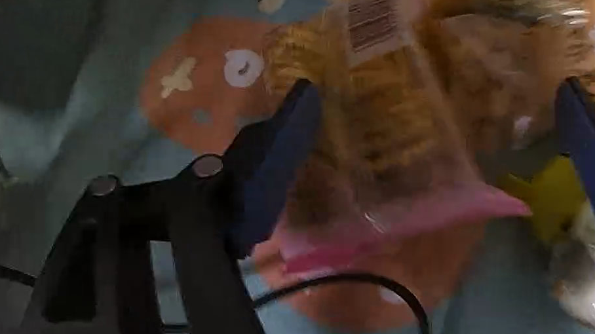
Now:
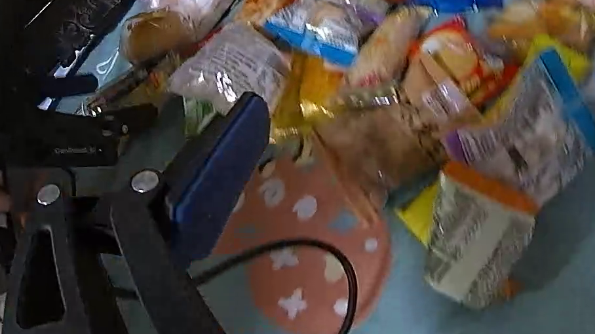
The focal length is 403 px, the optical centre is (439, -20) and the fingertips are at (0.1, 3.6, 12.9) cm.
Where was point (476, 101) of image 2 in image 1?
out of view
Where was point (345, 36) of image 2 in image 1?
out of view
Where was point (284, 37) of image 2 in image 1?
out of view
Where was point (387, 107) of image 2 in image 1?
[553, 29]
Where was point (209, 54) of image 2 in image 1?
out of view
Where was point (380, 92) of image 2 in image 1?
[549, 5]
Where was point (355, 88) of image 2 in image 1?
out of view
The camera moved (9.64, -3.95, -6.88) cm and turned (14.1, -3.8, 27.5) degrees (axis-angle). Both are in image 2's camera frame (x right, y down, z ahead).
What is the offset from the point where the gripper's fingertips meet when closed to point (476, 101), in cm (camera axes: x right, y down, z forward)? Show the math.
In image 1: out of view, so can't triangulate
Depth by eye: about 23.5 cm
Right of the camera: about 2.2 cm
Down from the camera: about 7.4 cm
Offset = (right, down, depth) - fingertips = (2.2, 7.4, 23.5) - (0.1, 3.6, 12.9) = (2.1, 3.8, 10.6) cm
Is that point where the fingertips would close? no
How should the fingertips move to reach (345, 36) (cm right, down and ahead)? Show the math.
In image 1: out of view, so can't triangulate
Depth by eye: about 26.3 cm
Right of the camera: about -6.3 cm
Down from the camera: about 3.8 cm
Offset = (right, down, depth) - fingertips = (-6.3, 3.8, 26.3) - (0.1, 3.6, 12.9) = (-6.4, 0.2, 13.4) cm
Is that point where the fingertips would close? no
